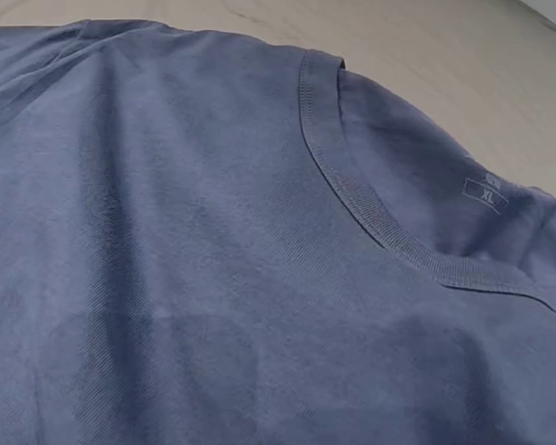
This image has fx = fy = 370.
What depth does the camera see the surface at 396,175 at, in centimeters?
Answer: 18.4 cm, roughly.
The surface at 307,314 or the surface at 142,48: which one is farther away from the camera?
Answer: The surface at 142,48 is further away.
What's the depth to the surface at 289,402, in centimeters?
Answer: It's 9.5 cm away.
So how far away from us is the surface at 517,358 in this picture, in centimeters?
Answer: Its depth is about 14.2 cm.
